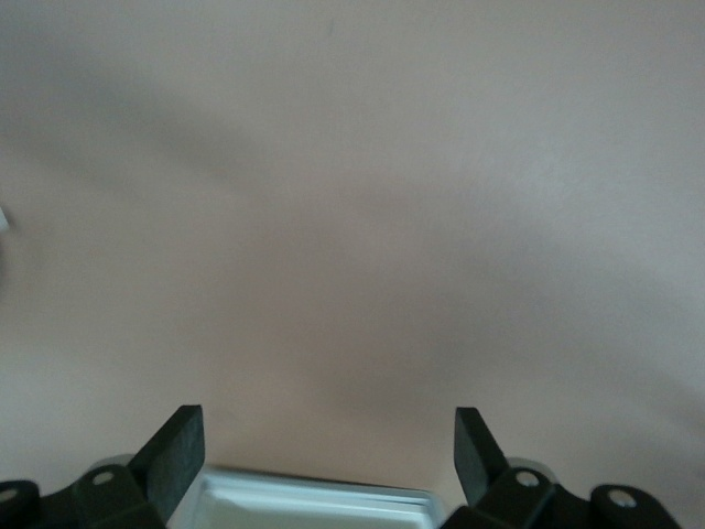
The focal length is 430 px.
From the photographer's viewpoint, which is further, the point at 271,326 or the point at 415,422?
the point at 415,422

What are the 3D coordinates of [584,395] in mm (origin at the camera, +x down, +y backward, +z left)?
(141, -473, -255)

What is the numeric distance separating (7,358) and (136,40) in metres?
0.325

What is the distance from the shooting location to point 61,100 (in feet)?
1.047

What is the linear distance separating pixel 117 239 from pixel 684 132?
0.492 meters

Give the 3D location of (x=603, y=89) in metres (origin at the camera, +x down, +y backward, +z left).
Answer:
(-0.144, -0.339, -0.198)

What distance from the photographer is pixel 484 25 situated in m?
0.315

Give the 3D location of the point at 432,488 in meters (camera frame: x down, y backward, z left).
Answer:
(0.270, -0.522, -0.094)

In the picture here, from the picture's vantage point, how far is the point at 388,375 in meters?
0.444

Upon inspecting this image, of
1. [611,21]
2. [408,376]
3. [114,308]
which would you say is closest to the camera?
[611,21]

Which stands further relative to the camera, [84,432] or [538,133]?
[84,432]

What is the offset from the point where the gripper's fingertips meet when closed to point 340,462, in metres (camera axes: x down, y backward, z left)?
(0.162, -0.330, 0.007)

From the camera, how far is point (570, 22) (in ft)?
1.042

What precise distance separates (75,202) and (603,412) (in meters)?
0.578

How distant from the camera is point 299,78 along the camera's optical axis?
0.323 metres

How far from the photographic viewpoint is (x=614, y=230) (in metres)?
0.391

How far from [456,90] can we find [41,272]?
38.7 centimetres

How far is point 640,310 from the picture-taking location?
16.94 inches

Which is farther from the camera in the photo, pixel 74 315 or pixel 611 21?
pixel 74 315

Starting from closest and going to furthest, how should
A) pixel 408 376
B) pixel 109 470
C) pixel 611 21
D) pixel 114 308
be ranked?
pixel 109 470
pixel 611 21
pixel 114 308
pixel 408 376

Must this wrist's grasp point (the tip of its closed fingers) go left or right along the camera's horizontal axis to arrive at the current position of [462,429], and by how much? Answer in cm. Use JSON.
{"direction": "right", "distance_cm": 4.4}

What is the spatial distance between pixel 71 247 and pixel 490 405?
1.453 ft

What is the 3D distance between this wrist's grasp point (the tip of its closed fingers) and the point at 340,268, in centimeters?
23.5

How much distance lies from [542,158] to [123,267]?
37.6 cm

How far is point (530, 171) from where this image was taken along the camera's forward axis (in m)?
0.363

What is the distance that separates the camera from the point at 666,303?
42.9 centimetres

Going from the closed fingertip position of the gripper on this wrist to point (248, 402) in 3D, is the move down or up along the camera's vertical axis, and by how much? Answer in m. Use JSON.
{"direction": "down", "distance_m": 0.078}
